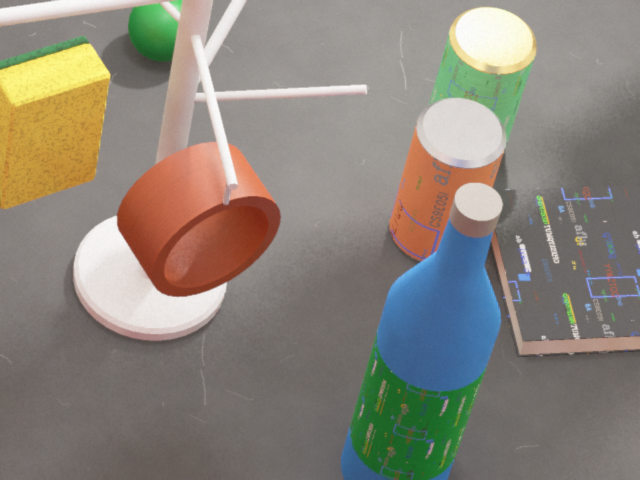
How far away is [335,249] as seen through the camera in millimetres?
2017

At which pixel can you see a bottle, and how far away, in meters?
(429, 353), 1.735 meters

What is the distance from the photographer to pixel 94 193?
2014mm

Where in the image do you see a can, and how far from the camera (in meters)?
[441, 167], 1.933 meters

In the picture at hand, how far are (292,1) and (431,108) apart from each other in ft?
0.836

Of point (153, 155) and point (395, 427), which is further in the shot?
point (153, 155)

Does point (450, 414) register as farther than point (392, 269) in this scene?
No

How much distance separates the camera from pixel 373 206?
80.62 inches

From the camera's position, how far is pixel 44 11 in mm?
1662

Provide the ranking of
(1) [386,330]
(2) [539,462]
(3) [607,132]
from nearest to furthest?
1. (1) [386,330]
2. (2) [539,462]
3. (3) [607,132]

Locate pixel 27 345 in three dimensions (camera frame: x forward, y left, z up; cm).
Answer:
(192.0, 20.8, -7.5)

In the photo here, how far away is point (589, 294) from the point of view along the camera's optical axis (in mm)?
2001

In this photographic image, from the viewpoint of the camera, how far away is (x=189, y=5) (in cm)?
173.1

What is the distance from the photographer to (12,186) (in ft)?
5.674

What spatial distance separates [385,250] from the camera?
202.3 centimetres

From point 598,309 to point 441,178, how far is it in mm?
160

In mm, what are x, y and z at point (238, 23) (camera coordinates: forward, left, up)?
(2142, 65, 171)

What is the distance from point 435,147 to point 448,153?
1.0 centimetres

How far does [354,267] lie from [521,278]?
0.124 meters
